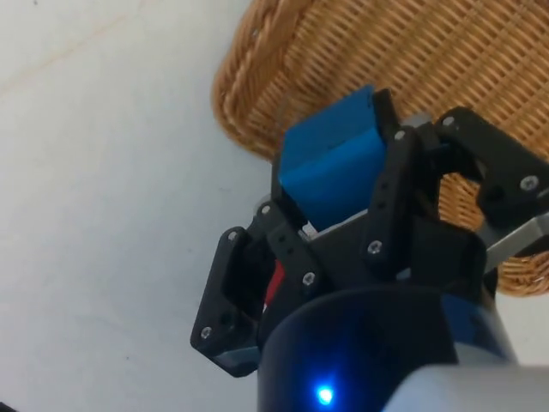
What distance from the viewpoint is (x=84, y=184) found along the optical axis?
41.1 centimetres

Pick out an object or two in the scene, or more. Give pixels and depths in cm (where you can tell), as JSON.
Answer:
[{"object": "basket", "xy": [284, 68], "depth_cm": 33.8}, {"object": "red cube", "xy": [275, 282]}]

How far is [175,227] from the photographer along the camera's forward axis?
43.7 cm

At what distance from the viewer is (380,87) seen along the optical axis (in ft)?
1.132

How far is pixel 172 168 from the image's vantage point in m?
0.401

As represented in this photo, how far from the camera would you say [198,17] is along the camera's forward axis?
0.332 m

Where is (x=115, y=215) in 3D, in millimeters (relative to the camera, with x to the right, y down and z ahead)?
(-132, 0, 429)

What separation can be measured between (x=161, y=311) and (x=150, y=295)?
22 mm

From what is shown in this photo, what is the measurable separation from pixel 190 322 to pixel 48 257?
0.143 meters

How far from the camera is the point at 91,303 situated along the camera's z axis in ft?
1.619

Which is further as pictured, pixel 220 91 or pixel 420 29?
pixel 420 29

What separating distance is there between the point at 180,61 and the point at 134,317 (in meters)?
0.265

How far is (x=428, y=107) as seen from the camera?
1.159 feet

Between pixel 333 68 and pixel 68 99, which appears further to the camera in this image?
pixel 68 99

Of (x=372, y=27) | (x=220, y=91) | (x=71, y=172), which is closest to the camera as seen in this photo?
(x=220, y=91)

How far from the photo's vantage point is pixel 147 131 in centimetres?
38.2

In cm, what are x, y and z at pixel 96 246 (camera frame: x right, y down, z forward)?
(-15.4, 2.7, 45.0)

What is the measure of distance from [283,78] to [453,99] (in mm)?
114
